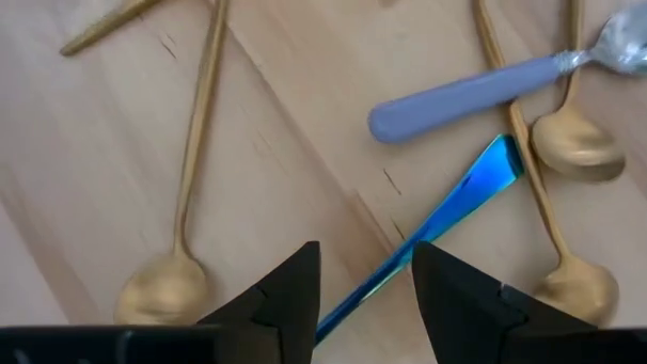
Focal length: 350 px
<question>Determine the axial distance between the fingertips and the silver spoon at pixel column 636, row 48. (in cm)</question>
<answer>approximately 7.2 cm</answer>
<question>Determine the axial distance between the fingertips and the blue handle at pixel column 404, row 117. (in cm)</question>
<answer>approximately 5.2 cm</answer>
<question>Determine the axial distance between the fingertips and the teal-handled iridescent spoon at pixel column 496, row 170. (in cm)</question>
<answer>approximately 5.4 cm</answer>
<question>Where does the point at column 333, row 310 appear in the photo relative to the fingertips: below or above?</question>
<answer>below</answer>
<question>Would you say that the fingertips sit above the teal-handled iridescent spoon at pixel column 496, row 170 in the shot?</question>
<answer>no</answer>
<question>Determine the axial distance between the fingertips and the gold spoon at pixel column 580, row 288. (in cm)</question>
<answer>approximately 2.5 cm</answer>
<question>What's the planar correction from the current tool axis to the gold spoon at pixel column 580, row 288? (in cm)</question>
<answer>9.0 cm right / 3.2 cm down</answer>
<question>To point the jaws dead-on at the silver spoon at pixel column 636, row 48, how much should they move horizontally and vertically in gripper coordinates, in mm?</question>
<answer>122 mm right / 62 mm up</answer>
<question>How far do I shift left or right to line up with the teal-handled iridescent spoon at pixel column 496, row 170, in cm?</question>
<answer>6.0 cm right</answer>
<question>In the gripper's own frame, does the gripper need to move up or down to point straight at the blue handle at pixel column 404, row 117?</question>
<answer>up</answer>
